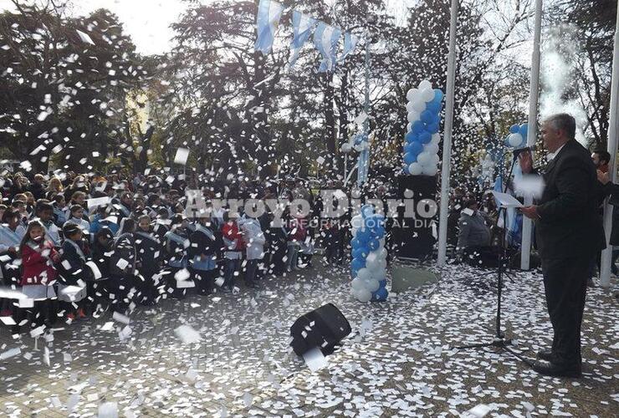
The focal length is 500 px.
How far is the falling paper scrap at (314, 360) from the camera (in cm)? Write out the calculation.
Edges: (308, 351), (321, 369)
Physical size across the line of sight ~ 23.2 cm
Apparent size = sqrt((321 - 308)**2 + (369 - 351)**2) = 22 px
Distance = focal length * physical size / apparent size = 500 * 23.2 / 22 = 527.3 cm
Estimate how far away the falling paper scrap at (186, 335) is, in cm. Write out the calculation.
Edges: (175, 334), (200, 334)
Physical size across the line of sight ~ 34.8 cm
Apparent size = 200 - 175 = 25 px
Distance = focal length * physical size / apparent size = 500 * 34.8 / 25 = 696.0 cm
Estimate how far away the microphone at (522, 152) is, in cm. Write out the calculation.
Edges: (512, 151), (534, 150)
Physical size across the line of sight ~ 19.8 cm
Apparent size = sqrt((534 - 512)**2 + (151 - 150)**2) = 22 px
Distance = focal length * physical size / apparent size = 500 * 19.8 / 22 = 450.0 cm
